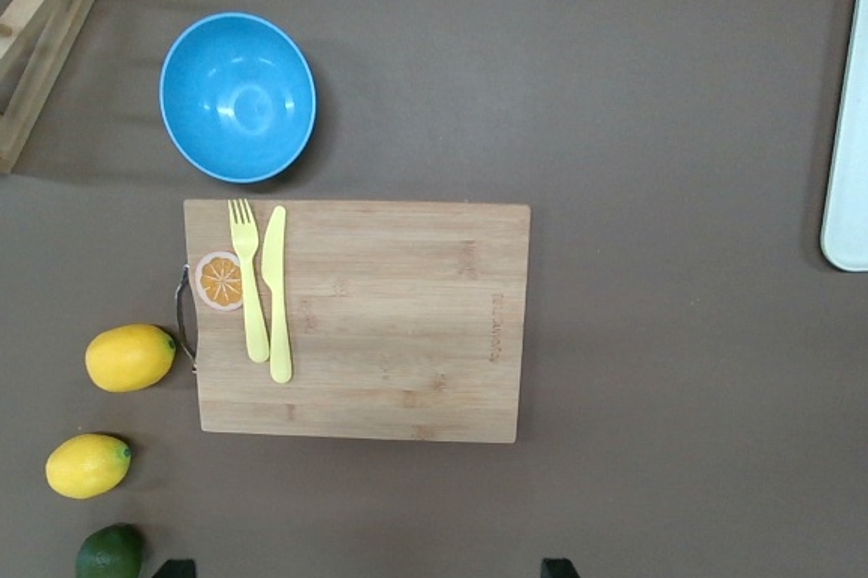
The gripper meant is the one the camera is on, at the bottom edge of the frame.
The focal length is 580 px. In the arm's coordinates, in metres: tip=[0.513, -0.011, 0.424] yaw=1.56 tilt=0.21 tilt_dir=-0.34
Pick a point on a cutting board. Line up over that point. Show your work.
Cutting board: at (407, 292)
Where the gripper would land: (424, 296)
Offset right in the image ≈ -0.016 m
Offset up in the image ≈ 0.005 m
Image right, in the arm's axes = (cos(yaw), sin(yaw)) = (cos(1.56), sin(1.56)) = (0.011, 1.000)
Image up, in the arm's axes = (-sin(yaw), cos(yaw)) = (-1.000, 0.011)
Move = offset right × image right + offset up × image up = -0.016 × (0.011, 1.000) + 0.005 × (-1.000, 0.011) = (-0.005, -0.016) m
Goal = tip + move = (0.513, -0.011) + (-0.005, -0.016) = (0.508, -0.027) m
Length of the move = √((-0.005)² + (-0.016)²) = 0.017 m
Lined up to begin with (within 0.02 m)? 0.017 < 0.02, so yes
